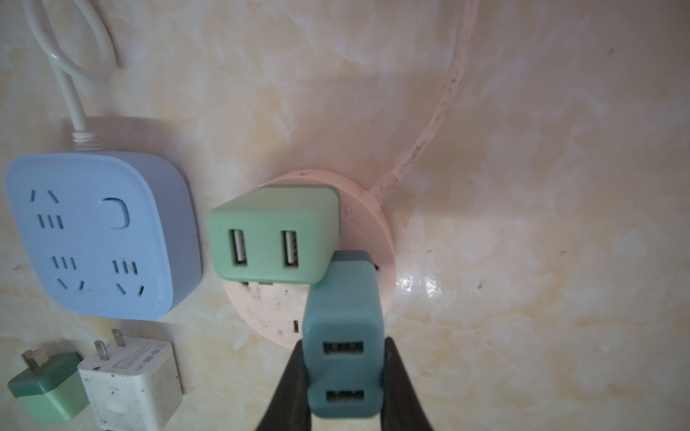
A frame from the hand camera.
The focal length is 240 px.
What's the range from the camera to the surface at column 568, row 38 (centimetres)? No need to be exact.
Seen from the camera, the surface at column 568, row 38 lies at a depth of 12cm.
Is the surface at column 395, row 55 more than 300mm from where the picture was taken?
No.
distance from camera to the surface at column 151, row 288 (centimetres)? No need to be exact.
From the lens, the surface at column 151, row 288 is about 15cm away.
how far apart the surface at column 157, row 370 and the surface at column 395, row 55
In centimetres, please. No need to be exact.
The surface at column 395, row 55 lies at a distance from the surface at column 157, row 370 of about 26cm.
